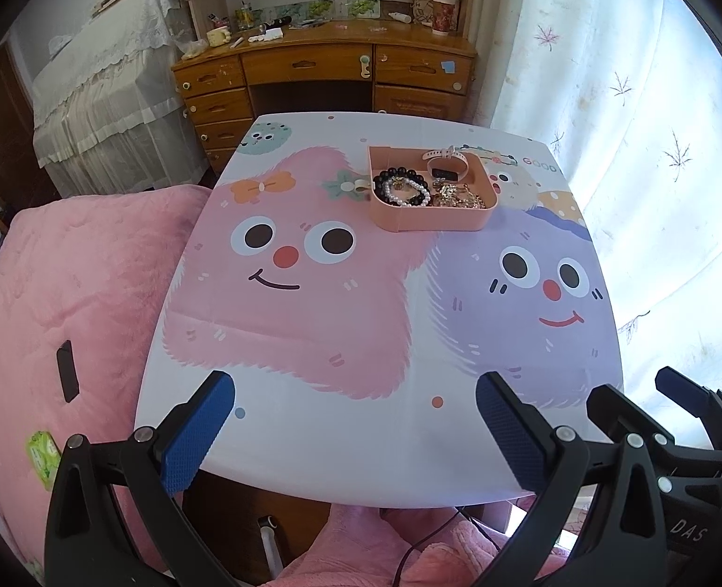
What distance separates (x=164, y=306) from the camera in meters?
0.334

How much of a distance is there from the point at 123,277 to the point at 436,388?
0.678 metres

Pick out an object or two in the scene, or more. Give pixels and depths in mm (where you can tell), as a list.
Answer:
- pearl bracelet [410, 196]
- pink tray [432, 218]: 357 mm
- white curtain [644, 131]
- black bead bracelet [396, 174]
- wooden desk [327, 65]: 768 mm
- pink blanket [74, 290]

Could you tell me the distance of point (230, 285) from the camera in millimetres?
347

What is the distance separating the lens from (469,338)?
315 mm

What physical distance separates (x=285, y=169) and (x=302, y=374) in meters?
0.333

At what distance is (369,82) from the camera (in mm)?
862

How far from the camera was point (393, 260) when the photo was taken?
0.361m

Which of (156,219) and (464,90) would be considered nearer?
(156,219)

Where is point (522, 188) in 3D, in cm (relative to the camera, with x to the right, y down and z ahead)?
(28.7, -18.4, 42.8)

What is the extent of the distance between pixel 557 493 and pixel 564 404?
1.054 ft

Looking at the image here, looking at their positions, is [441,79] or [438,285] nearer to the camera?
[438,285]

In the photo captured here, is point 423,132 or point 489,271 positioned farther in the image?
point 423,132

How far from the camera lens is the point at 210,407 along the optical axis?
0.087m

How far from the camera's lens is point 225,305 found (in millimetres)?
335

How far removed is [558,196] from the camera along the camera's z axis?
425 millimetres

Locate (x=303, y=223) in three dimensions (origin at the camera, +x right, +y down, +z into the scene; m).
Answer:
(-0.081, -0.097, 0.389)

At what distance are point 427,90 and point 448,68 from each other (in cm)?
12.3
